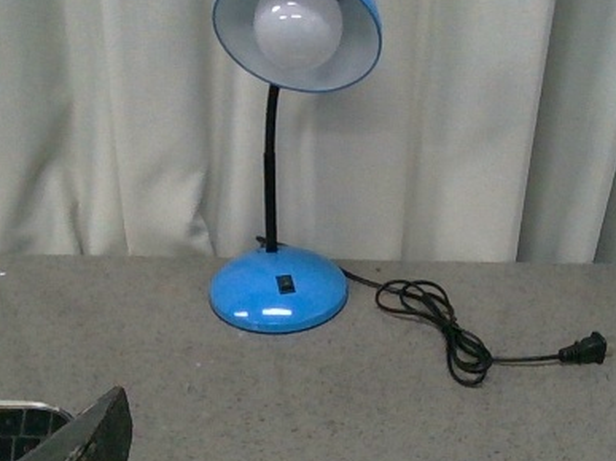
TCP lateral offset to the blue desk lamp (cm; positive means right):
-2.9
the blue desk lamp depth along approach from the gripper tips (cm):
34.6
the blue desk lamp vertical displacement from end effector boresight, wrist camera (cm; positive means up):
0.4
